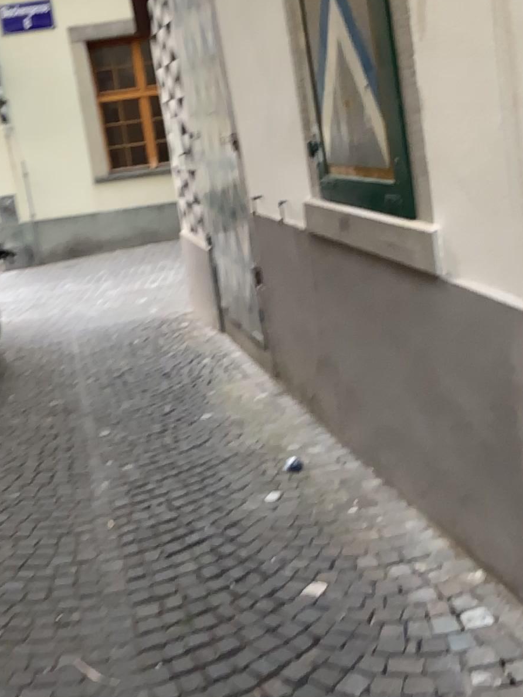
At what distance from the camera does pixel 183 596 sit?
3075 millimetres

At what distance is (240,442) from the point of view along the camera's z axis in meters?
4.46

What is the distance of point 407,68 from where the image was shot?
2.69 metres

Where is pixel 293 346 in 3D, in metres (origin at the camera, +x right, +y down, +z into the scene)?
(0.16, -0.01, 4.73)

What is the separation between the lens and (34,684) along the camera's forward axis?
105 inches

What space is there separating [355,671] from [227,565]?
0.80m

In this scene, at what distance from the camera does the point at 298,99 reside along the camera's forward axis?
3.70 m

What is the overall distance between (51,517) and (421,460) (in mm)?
1563

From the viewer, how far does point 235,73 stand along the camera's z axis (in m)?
4.66

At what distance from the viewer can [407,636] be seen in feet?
8.63

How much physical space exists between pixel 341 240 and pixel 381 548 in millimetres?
1134

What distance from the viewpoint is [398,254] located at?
3.07 metres

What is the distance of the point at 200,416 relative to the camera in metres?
4.96

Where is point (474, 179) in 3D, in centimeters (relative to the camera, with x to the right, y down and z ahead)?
(55, -44, 243)

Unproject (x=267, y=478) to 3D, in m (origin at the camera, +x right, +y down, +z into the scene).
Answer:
(0.02, 0.54, 3.96)
